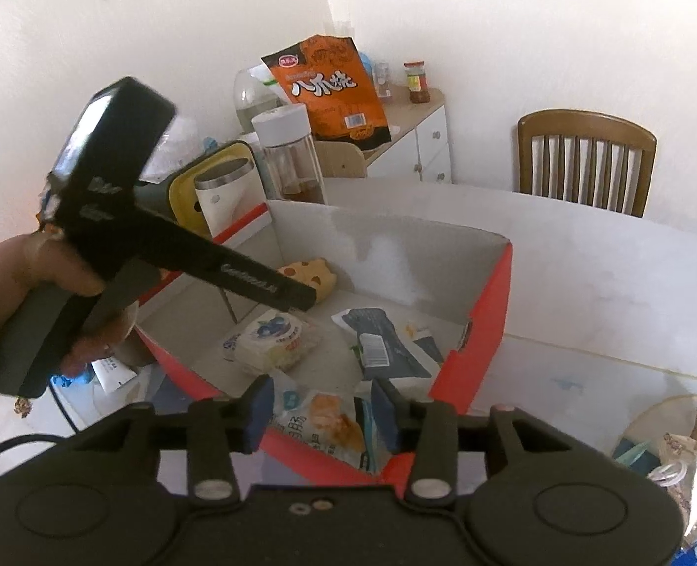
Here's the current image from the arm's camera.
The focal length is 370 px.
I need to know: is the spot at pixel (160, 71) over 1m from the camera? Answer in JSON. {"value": false}
